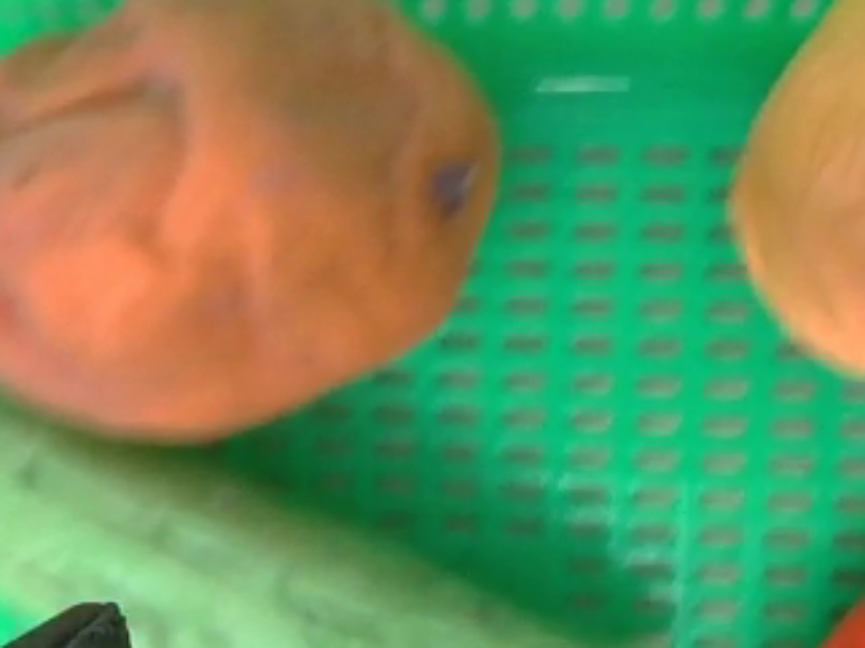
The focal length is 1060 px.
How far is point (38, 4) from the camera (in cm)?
16.5
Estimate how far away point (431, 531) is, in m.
0.191
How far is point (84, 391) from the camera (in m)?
0.140
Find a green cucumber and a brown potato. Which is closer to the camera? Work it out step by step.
Green cucumber: at (272, 611), depth ~ 15.9 cm
Brown potato: at (184, 216), depth ~ 12.6 cm
Depths: 12.6 < 15.9
Closer to the camera: brown potato
